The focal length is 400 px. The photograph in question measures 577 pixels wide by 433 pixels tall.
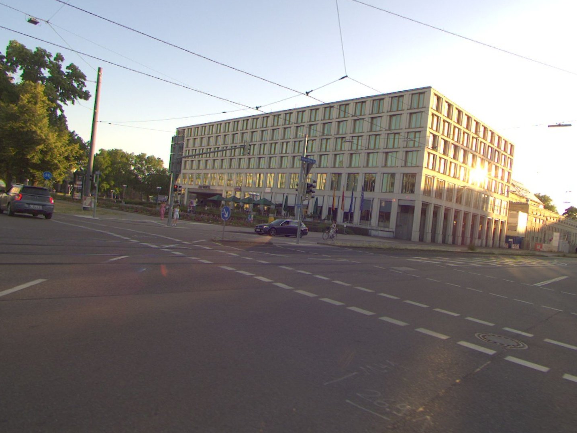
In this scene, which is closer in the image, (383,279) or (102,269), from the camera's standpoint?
(102,269)

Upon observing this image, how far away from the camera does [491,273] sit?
17.9 m

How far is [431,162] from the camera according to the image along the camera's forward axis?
6121 cm

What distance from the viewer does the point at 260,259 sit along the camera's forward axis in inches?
503

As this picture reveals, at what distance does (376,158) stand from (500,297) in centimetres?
5652

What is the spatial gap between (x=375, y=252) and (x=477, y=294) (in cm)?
1197

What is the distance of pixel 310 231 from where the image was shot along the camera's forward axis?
49.8 m

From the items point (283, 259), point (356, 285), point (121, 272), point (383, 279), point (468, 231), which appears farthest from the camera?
point (468, 231)

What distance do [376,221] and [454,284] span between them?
5276 centimetres

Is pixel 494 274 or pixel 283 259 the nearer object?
pixel 283 259

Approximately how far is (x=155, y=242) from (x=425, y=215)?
59534 mm

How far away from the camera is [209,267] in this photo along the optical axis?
10024mm

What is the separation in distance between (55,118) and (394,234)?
47.2 meters

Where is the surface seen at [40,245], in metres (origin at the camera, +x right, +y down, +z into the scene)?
(-6.41, 0.72, 11.01)

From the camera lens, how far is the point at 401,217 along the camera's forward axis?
6063cm

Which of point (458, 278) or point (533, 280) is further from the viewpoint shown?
point (533, 280)

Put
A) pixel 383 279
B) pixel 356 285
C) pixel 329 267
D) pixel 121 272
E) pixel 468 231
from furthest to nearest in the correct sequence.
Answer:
pixel 468 231
pixel 329 267
pixel 383 279
pixel 356 285
pixel 121 272

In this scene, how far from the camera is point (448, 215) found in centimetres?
6612

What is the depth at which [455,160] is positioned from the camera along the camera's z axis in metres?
65.3

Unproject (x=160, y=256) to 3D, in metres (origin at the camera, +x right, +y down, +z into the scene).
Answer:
(-3.44, 1.05, 11.16)

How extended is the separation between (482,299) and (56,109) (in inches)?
1906

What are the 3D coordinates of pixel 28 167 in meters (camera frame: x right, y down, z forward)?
(-25.41, -4.65, 41.90)

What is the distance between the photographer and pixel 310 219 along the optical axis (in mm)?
67939
